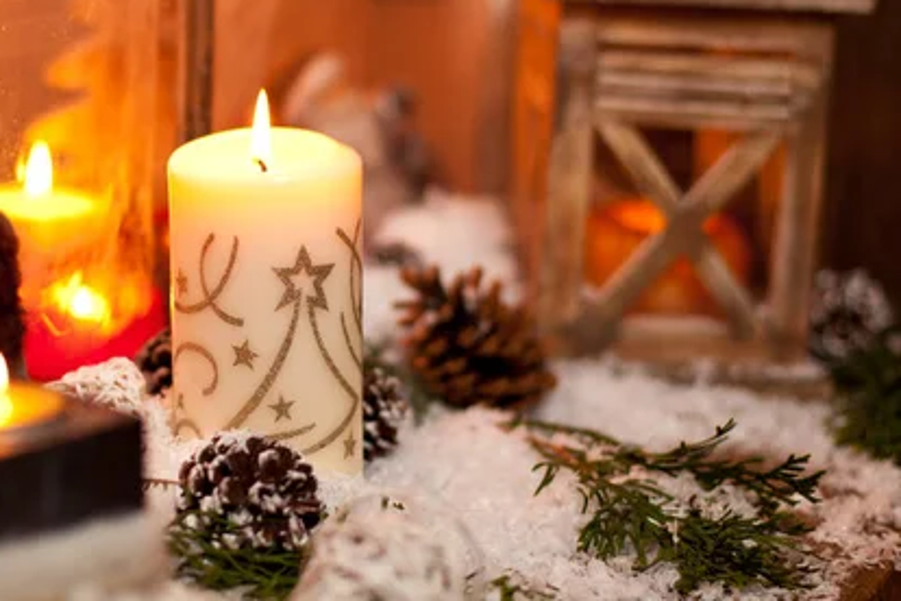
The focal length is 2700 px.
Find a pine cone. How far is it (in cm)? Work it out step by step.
Location: (471, 342)
Endpoints: (403, 281), (540, 397)
Apparent span = sqrt((540 - 403)^2 + (397 - 281)^2) = 180 px
True span: about 7.4 cm
Depth = focal length * true span / apparent span = 2700 * 7.4 / 180 = 111.0 cm
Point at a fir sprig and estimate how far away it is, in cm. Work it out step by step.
Location: (682, 521)
Endpoints: (538, 464), (808, 554)
Apparent span = sqrt((808 - 538)^2 + (554 - 464)^2) = 285 px
True span: about 10.2 cm
Depth = focal length * true span / apparent span = 2700 * 10.2 / 285 = 96.6 cm
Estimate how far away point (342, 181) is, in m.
0.959
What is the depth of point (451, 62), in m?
1.403
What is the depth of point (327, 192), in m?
0.956
